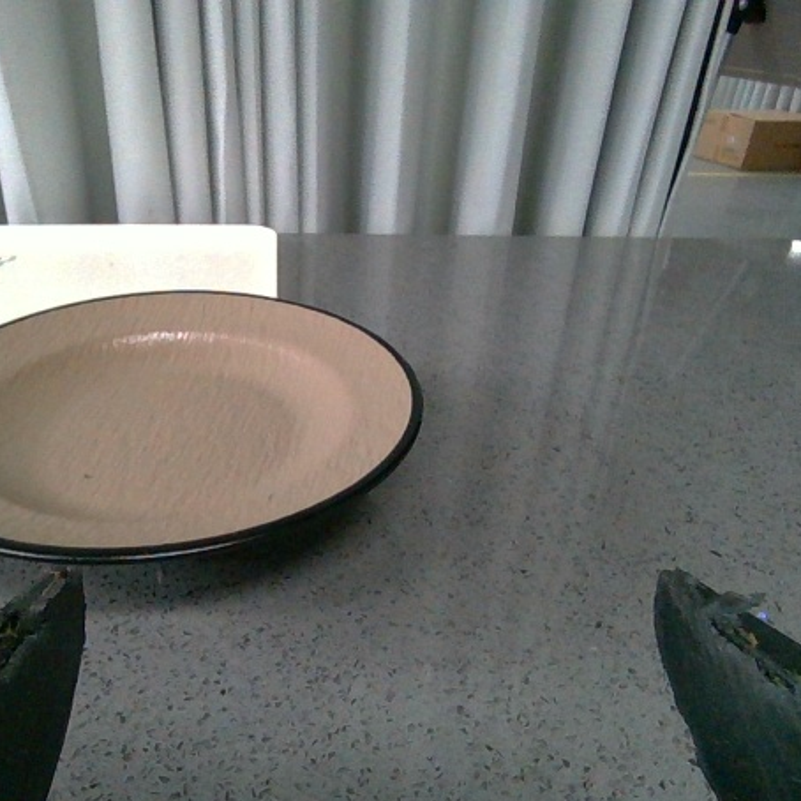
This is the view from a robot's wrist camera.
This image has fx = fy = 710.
What distance lies between the plate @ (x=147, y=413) and the tips of the gripper?
25.5 cm

